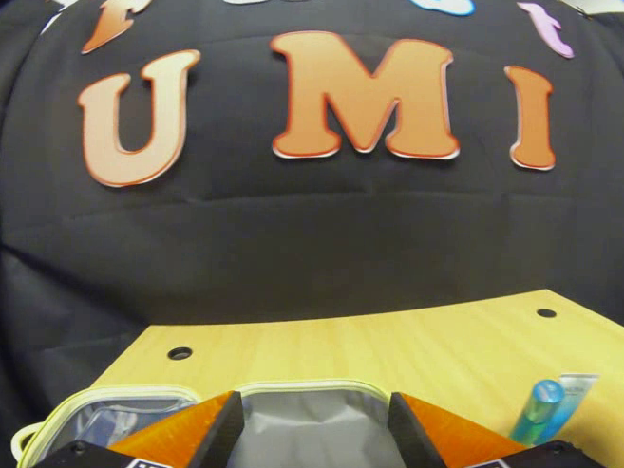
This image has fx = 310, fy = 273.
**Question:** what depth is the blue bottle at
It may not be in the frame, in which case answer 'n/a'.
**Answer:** Approx. 18.1 cm.

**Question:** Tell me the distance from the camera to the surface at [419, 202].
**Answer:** Approx. 62.9 cm.

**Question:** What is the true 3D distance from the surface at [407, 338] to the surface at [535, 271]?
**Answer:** Approx. 45.9 cm.

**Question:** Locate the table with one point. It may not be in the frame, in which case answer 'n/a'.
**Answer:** [394, 346]

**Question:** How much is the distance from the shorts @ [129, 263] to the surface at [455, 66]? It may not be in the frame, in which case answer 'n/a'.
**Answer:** n/a

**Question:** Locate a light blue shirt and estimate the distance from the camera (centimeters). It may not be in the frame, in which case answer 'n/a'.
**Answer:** n/a

